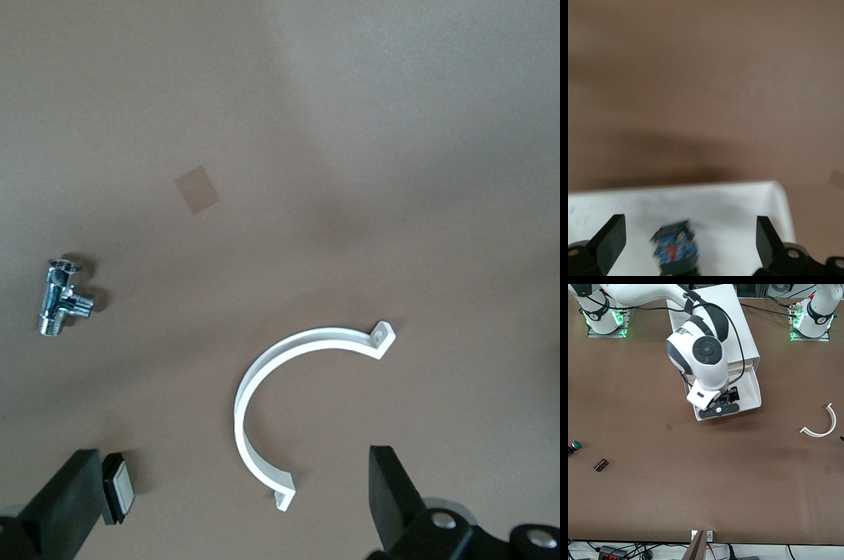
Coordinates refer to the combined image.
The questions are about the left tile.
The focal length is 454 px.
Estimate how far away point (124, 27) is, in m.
0.30
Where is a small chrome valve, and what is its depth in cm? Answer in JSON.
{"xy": [64, 298], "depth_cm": 34.0}
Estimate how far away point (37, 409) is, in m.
0.38
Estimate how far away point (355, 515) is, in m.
0.46
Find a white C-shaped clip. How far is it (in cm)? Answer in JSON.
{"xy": [247, 398], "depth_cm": 37.9}
